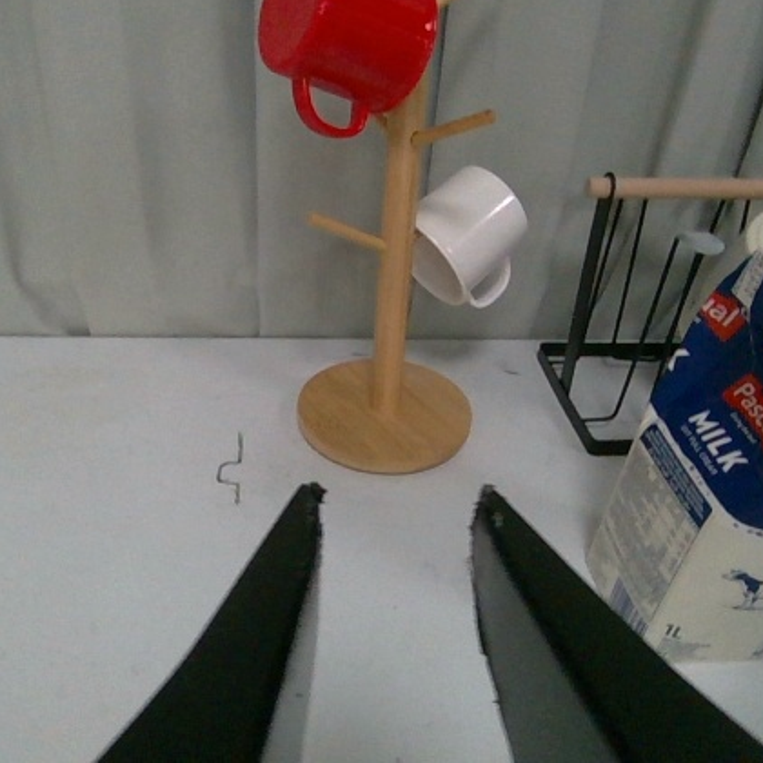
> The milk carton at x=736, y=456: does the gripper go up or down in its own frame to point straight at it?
Down
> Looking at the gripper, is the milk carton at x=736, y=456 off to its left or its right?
Right
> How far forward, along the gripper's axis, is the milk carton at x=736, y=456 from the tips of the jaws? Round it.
0.16 m
